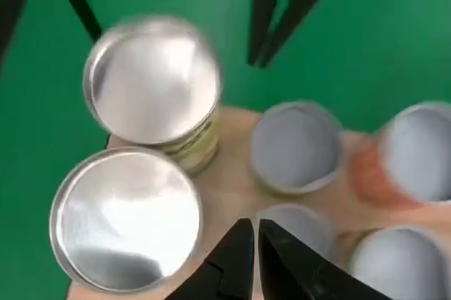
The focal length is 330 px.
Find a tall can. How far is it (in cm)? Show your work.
Position in the image: (416, 166)
Opposite edges: (412, 106), (424, 204)
Span in pixels = √((424 - 412)² + (204 - 106)²) = 99 px
Physical span ≈ 6.0 cm
Distance from the camera = focal length · physical span / span in pixels = 330 · 6.0 / 99 = 20.0 cm
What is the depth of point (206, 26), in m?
0.32
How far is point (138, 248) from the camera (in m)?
0.15
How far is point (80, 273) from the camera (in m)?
0.14
